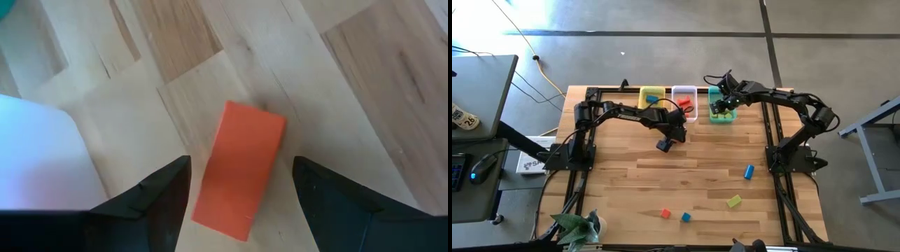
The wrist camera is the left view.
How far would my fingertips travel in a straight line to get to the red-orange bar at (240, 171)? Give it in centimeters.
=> around 0.8 centimeters
